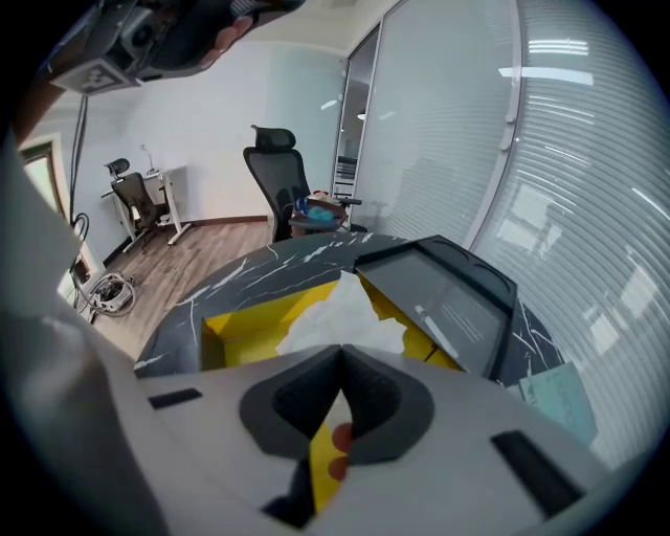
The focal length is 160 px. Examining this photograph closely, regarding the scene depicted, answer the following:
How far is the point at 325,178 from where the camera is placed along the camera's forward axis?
209.8 cm

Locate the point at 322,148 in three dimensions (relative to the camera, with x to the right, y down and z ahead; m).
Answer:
(-0.213, -1.573, 1.819)

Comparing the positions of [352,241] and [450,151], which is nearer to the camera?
[352,241]

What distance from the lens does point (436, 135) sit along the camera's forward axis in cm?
49.9

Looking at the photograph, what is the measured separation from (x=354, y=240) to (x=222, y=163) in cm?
223.1

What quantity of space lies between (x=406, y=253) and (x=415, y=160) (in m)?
0.675

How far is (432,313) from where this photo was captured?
16.8 cm

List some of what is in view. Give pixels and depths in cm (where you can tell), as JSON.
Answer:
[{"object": "yellow box", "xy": [239, 321], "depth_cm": 15.5}, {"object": "crumpled paper", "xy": [337, 305]}, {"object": "white desk", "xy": [164, 177]}]

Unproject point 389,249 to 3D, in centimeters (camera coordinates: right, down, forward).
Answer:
(8.2, -2.5, 24.6)

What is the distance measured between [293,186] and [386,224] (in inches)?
27.04

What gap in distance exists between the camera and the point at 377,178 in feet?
3.237

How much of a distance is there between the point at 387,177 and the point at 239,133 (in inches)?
75.24

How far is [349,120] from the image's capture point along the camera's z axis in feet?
5.436

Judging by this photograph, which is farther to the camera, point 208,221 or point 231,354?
point 208,221

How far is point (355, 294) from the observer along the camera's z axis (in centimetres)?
13.4

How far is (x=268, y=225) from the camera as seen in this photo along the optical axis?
206.7 centimetres

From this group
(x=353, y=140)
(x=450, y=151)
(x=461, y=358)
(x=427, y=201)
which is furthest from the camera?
(x=353, y=140)

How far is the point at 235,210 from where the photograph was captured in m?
1.934
